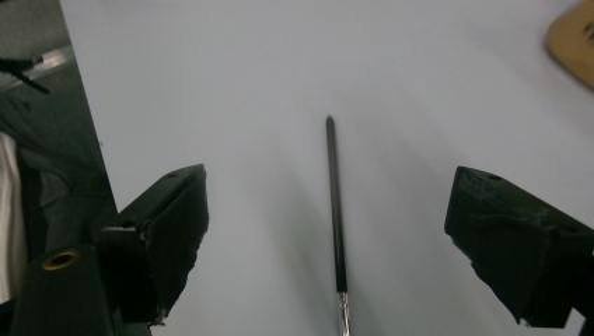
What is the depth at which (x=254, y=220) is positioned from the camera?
19.1cm

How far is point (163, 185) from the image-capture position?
0.080 metres

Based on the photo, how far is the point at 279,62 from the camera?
0.793ft

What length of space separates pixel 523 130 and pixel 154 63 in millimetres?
281

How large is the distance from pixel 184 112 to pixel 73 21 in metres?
0.167

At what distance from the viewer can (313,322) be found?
165mm

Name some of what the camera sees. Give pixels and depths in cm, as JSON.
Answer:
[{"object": "pen", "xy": [335, 203], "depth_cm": 18.9}]

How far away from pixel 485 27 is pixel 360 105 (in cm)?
12.3

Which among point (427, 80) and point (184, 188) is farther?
point (427, 80)

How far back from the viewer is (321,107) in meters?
0.221

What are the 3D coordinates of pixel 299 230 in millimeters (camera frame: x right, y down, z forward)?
(2, 38, 186)

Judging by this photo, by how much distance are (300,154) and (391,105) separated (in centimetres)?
7.4

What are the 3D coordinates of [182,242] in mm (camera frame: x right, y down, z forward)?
(-29, 19, 76)

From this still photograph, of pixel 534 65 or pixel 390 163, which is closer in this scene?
pixel 390 163

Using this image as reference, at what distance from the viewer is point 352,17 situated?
0.255m

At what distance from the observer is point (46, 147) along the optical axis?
28.3cm

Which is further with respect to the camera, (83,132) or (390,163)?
(83,132)

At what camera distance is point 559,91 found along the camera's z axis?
207 millimetres
